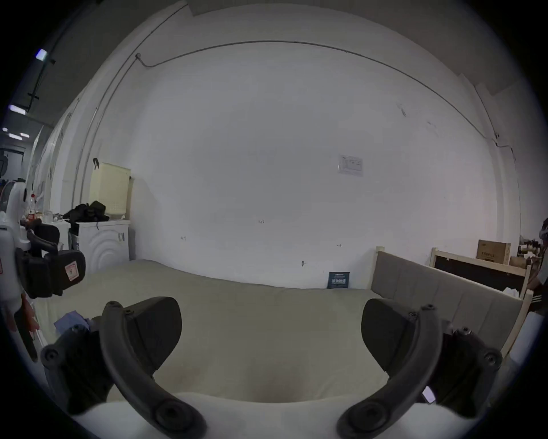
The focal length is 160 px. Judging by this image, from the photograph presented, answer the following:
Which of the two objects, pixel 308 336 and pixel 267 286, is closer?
pixel 308 336

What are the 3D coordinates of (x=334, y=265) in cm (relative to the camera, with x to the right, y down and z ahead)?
(46.9, 35.7, 117.8)

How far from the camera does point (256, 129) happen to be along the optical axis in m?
1.184

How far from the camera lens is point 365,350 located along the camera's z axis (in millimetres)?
435

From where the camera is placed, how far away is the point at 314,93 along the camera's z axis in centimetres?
117.3

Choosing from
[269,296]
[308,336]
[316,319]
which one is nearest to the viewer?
[308,336]

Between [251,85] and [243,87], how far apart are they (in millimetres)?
71

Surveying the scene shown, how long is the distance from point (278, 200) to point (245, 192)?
0.829 feet

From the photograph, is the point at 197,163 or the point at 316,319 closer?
the point at 316,319

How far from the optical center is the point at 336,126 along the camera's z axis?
1176mm

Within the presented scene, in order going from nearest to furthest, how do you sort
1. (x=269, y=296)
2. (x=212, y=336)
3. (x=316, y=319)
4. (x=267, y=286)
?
(x=212, y=336) < (x=316, y=319) < (x=269, y=296) < (x=267, y=286)

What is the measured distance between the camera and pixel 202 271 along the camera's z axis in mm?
1189

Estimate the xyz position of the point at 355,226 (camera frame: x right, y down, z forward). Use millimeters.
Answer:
(638, 53, 1177)

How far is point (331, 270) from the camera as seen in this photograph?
1178mm

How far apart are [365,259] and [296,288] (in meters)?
0.613

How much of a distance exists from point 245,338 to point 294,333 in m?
0.211

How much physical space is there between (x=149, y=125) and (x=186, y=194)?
1.018m

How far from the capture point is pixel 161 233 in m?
1.209

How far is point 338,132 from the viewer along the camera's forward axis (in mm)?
1177

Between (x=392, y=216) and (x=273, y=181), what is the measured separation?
1.059 m

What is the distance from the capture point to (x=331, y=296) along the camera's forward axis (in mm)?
981

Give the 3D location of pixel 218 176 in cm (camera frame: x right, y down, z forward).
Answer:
(-43.2, -33.7, 119.3)

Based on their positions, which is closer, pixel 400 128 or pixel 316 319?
pixel 316 319
